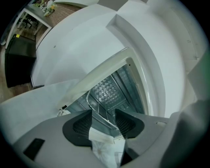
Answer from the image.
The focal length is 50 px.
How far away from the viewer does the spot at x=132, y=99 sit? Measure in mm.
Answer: 195 millimeters
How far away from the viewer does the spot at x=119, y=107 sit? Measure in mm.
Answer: 387 millimeters
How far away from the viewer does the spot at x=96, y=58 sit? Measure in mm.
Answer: 461 millimeters
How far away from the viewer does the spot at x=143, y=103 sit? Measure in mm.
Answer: 132 millimeters
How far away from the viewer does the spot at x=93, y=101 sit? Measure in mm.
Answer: 337 millimeters
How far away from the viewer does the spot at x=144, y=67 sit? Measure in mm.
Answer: 487 millimeters
